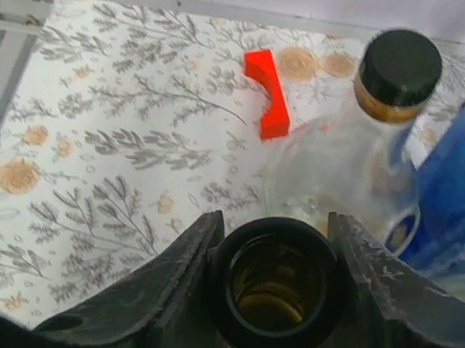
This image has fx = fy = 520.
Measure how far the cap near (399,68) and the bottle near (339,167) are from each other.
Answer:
approx 0.078 m
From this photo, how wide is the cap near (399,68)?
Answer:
I'd put it at 0.027 m.
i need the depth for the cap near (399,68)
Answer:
About 0.180 m from the camera.
